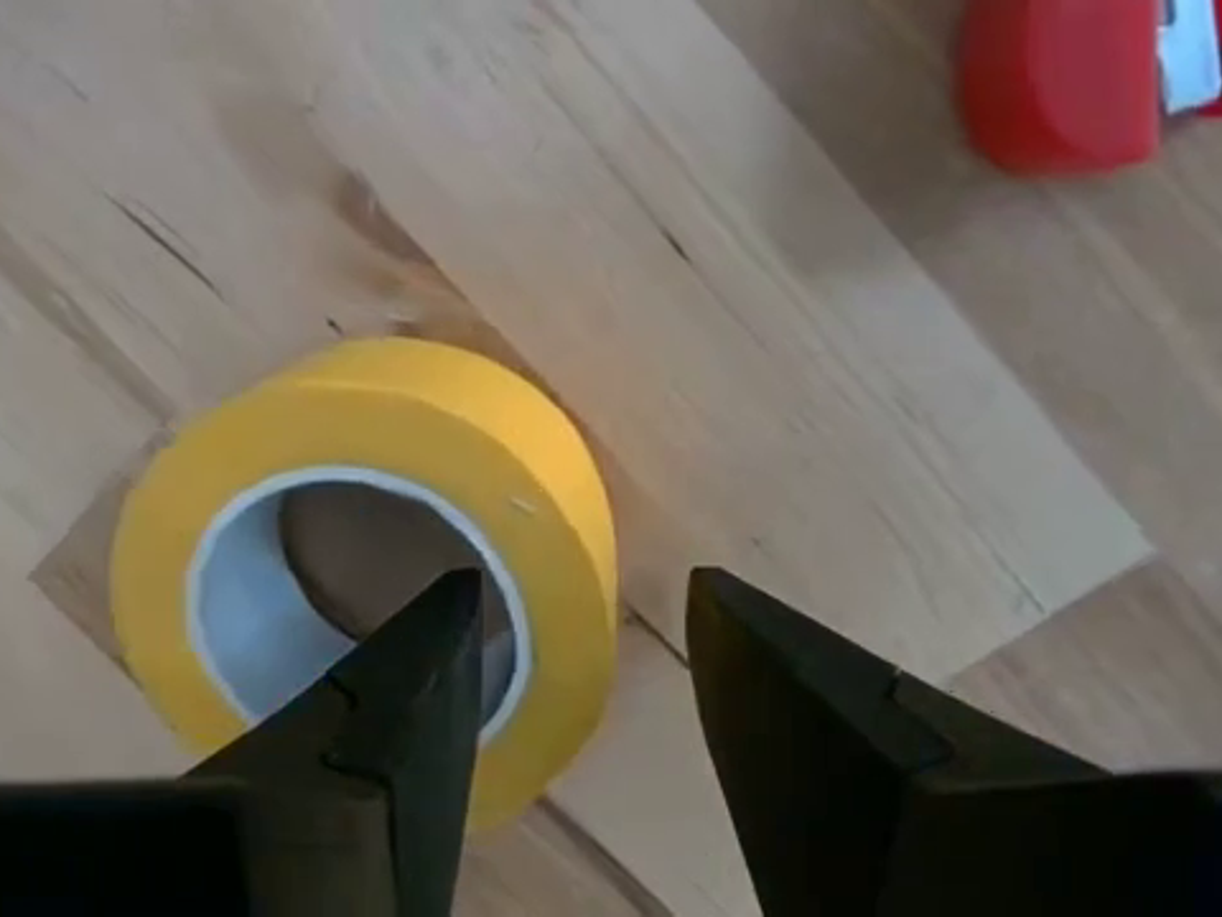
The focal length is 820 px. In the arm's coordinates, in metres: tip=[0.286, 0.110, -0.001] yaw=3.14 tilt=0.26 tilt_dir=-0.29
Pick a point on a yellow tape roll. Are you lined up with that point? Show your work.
Yellow tape roll: pixel (370, 408)
Going straight down, the gripper lands at: (596, 600)
Error right in the picture ~ -0.024 m
Error up in the picture ~ 0.028 m
Picture right, in the arm's axes = (cos(yaw), sin(yaw)) = (cos(3.14), sin(3.14)) = (-1.000, 0.002)
Picture up, in the arm's axes = (-sin(yaw), cos(yaw)) = (-0.002, -1.000)
Move = error right * picture right + error up * picture up = -0.024 * (-1.000, 0.002) + 0.028 * (-0.002, -1.000) = (0.024, -0.028) m
Goal = tip + move = (0.286, 0.110) + (0.024, -0.028) = (0.310, 0.082) m
Distance to move = sqrt(0.024**2 + (-0.028)**2) = 0.037 m
Lined up (within 0.02 m)? 0.037 >= 0.02, so no
